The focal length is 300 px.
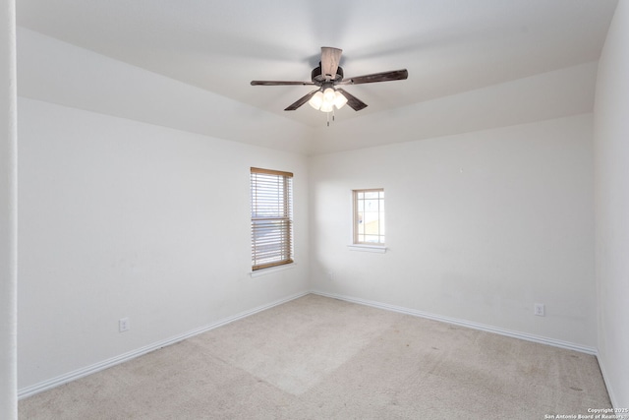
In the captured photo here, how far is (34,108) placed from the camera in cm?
245

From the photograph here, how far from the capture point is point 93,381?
2590 mm

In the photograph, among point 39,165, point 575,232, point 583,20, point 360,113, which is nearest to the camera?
point 583,20

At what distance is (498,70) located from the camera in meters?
2.71

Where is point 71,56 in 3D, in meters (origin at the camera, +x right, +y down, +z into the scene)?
(-1.86, -1.17, 2.31)

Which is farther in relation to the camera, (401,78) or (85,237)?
(85,237)

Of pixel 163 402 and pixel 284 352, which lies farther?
pixel 284 352

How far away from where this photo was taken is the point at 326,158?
4934mm

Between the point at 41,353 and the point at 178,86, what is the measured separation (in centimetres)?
259

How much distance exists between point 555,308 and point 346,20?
3.44 m

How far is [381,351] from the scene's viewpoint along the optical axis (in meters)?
3.06

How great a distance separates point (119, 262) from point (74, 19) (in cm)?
202

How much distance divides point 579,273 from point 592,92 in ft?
5.73

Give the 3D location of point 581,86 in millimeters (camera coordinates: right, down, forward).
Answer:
(2430, -1128, 2756)

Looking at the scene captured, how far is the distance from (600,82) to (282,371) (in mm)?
3661

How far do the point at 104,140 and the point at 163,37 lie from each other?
1.25 meters

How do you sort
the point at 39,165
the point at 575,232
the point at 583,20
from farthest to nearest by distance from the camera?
the point at 575,232 > the point at 39,165 > the point at 583,20

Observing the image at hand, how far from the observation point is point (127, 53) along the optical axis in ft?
7.86

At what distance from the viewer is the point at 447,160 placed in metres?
3.82

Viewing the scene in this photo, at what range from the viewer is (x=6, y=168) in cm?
54

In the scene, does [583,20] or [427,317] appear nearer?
[583,20]

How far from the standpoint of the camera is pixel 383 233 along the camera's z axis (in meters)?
4.49

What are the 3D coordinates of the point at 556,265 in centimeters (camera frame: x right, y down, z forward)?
(253, 57, 316)
